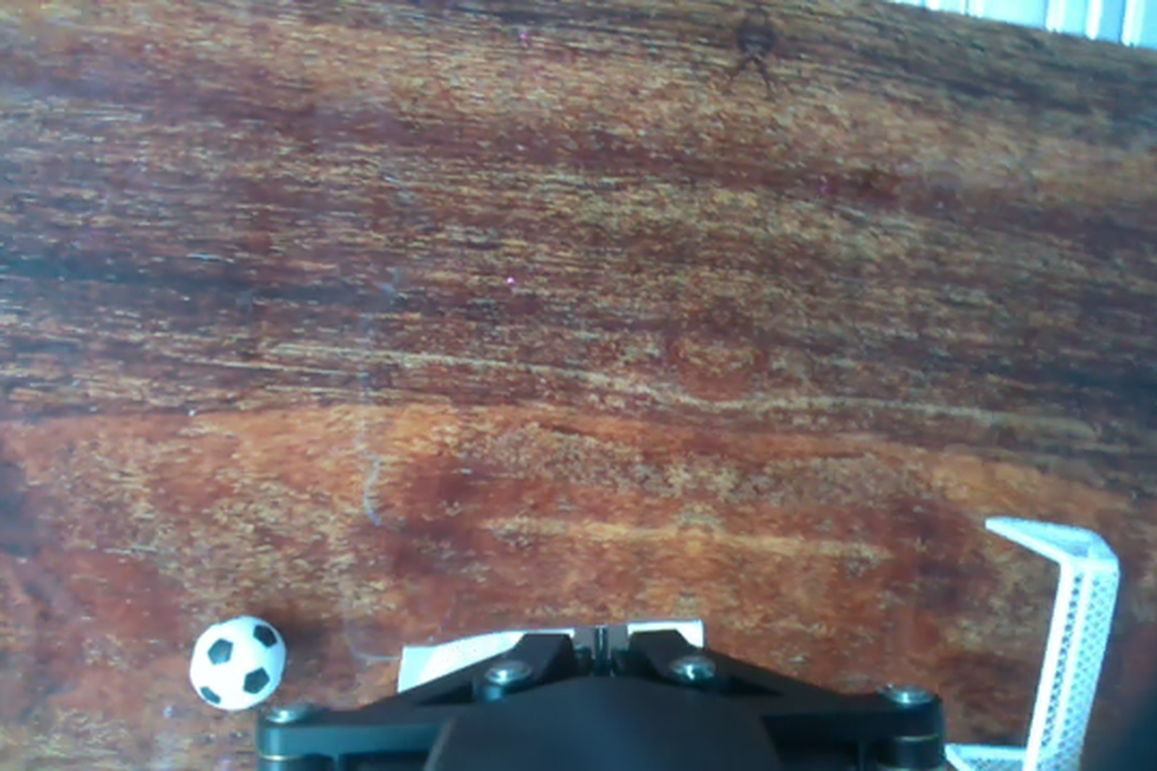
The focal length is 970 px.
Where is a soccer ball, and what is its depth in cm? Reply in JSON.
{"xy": [238, 649], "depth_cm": 37.3}
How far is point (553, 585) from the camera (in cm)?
42.5
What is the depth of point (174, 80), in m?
0.38
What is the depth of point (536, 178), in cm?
40.7
